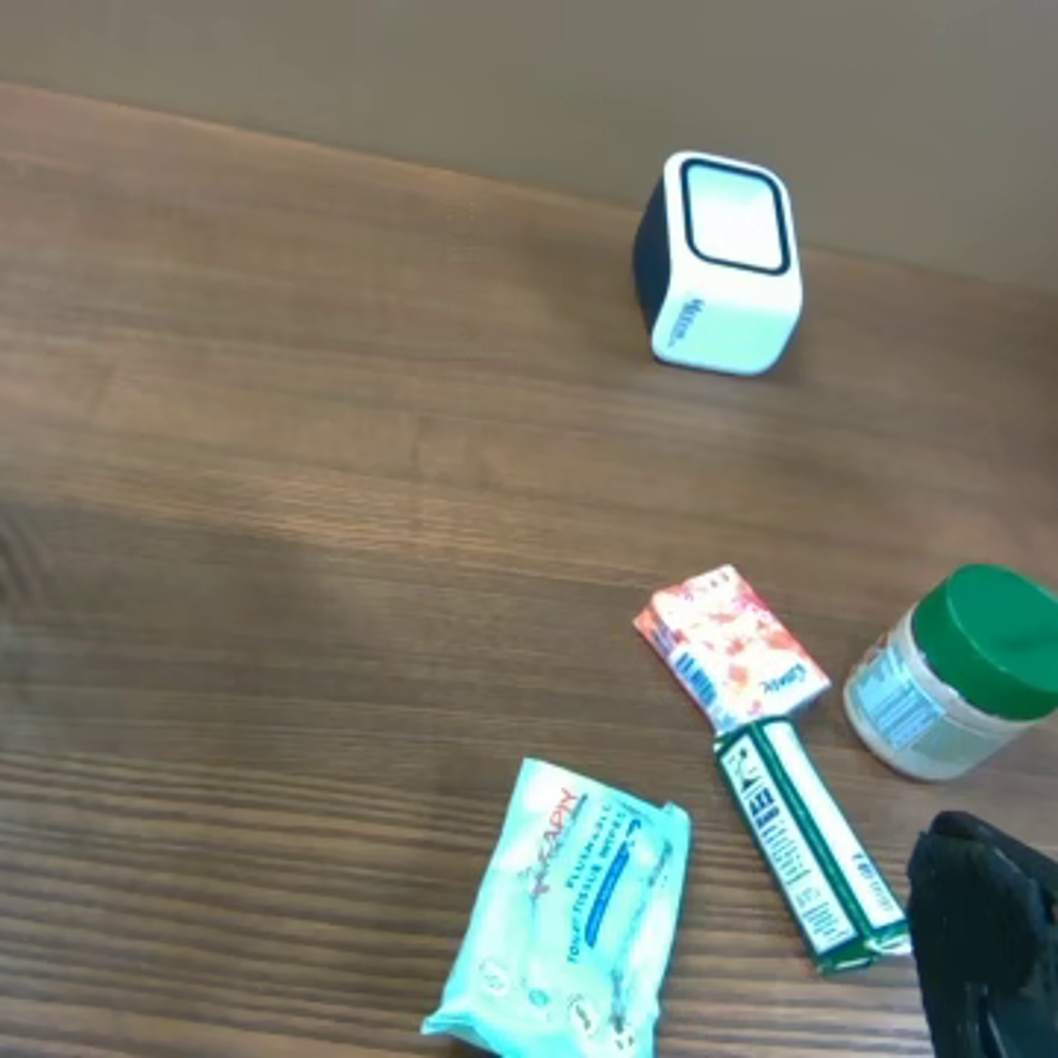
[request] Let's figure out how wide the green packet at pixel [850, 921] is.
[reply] ~33 mm
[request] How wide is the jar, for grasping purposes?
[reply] ~64 mm
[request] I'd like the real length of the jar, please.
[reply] ~100 mm
